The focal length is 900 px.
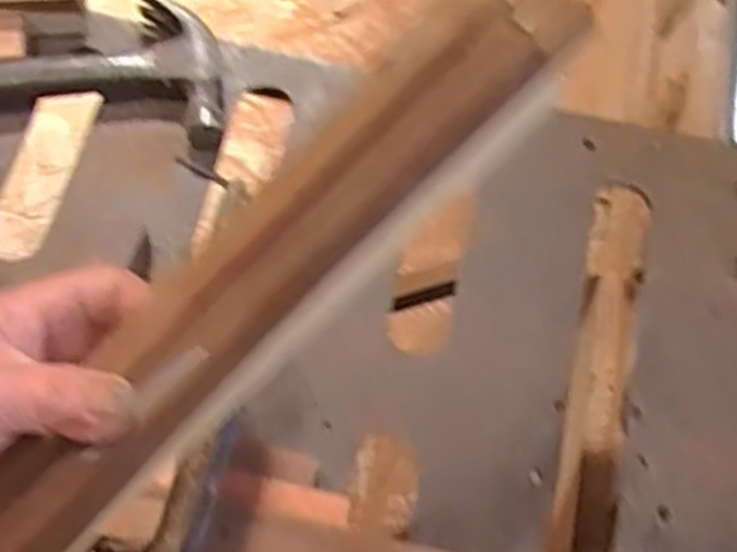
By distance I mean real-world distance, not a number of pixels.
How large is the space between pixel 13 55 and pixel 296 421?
1.153 feet

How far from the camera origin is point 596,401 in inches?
34.70

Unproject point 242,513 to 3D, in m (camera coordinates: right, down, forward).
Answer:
(-0.073, 0.138, 0.516)

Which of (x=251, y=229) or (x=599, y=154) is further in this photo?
(x=599, y=154)

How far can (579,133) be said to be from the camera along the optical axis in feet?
2.329

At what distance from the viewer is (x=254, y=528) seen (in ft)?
1.682

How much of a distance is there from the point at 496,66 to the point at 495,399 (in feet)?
1.194

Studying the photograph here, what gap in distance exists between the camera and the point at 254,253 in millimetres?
314

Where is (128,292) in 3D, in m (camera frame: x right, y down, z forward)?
(-0.096, 0.006, 0.354)

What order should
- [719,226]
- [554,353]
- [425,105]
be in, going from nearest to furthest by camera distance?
1. [425,105]
2. [554,353]
3. [719,226]

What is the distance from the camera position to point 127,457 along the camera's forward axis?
32.9 centimetres

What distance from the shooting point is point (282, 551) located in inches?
20.09

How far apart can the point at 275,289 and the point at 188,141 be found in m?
0.377

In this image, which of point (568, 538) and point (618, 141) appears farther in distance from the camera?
point (568, 538)

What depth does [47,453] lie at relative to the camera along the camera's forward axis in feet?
1.102

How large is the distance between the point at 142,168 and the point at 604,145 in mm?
347

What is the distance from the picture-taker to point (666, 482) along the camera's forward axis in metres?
0.602

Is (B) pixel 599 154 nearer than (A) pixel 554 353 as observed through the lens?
No

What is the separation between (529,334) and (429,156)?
1.102 ft

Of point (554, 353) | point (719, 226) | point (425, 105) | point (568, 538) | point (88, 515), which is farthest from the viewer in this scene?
point (568, 538)

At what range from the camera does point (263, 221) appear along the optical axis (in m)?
0.318

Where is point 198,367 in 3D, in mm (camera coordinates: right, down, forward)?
(-60, 32, 317)

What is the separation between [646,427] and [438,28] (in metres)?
0.394
